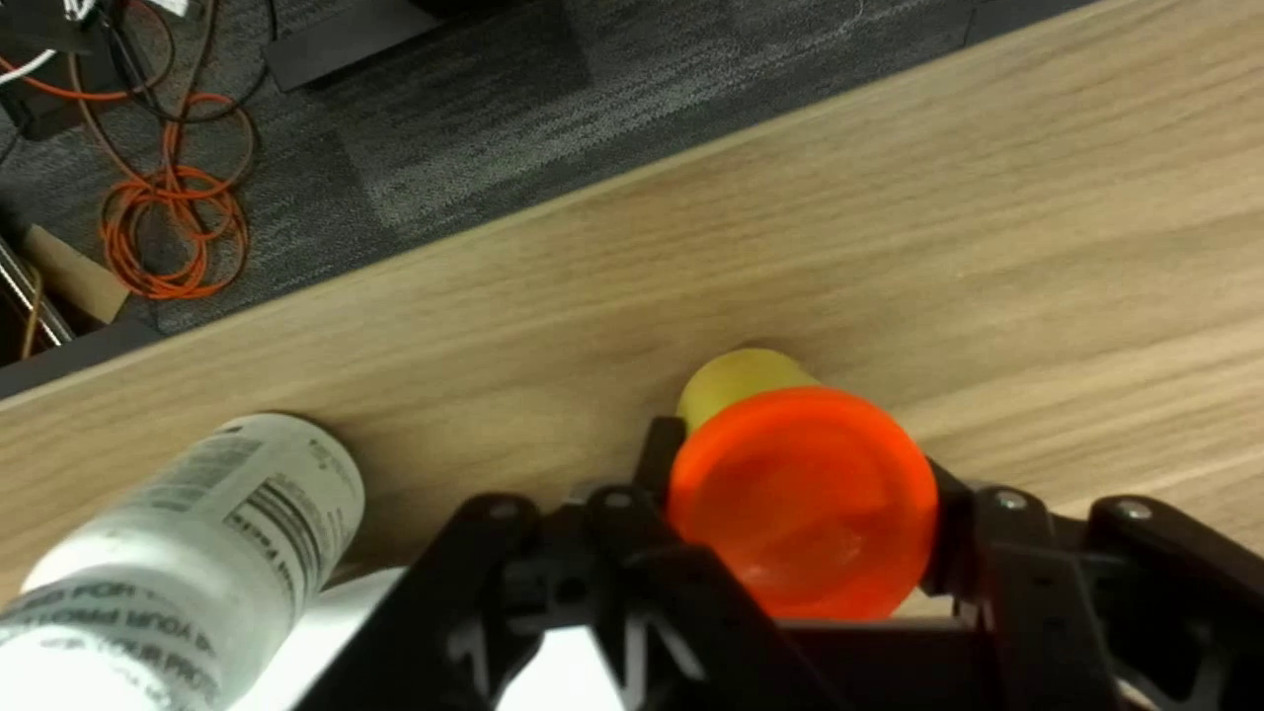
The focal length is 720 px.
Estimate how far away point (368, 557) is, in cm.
20.6
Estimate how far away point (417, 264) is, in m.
0.181
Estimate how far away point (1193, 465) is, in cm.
20.3
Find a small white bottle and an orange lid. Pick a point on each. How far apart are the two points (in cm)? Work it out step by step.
Small white bottle: pixel (146, 623), depth ≈ 12.1 cm
Orange lid: pixel (805, 495), depth ≈ 13.9 cm
Offset across the image ≈ 11.6 cm
Depth offset = 13.9 - 12.1 = 1.8 cm
Straight-line distance = √(offset across the image² + depth offset²) = √(11.6² + 1.8²) = 11.7 cm
